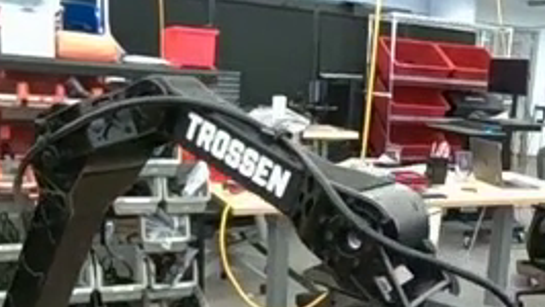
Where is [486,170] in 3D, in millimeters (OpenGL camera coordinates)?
(858, -64, -2602)

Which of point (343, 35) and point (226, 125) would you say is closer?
point (226, 125)

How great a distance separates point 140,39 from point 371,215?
4.70 m

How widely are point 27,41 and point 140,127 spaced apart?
5.841 feet

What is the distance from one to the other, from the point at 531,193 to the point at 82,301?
1.65m

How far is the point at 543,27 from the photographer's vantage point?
541.9cm

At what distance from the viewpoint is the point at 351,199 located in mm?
412

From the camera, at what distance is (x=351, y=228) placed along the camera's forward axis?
403mm

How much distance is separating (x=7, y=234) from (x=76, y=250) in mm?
1809

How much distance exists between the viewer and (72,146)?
1.728 ft

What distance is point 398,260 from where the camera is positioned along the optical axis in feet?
1.33

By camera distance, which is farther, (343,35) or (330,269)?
(343,35)

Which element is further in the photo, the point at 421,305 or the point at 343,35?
the point at 343,35

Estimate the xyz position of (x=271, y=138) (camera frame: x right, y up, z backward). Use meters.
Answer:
(0.001, 0.010, -0.463)

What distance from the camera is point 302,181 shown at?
43.1 centimetres

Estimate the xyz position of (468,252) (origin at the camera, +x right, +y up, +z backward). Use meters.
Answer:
(1.166, -0.588, -3.849)

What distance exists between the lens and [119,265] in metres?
2.45

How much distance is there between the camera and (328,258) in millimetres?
411

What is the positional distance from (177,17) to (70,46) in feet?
9.40

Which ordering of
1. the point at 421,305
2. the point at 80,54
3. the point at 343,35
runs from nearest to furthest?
the point at 421,305 < the point at 80,54 < the point at 343,35

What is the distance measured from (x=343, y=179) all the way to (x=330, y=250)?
2.07 inches

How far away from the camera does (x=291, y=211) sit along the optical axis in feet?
1.42

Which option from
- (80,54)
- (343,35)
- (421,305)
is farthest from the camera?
(343,35)
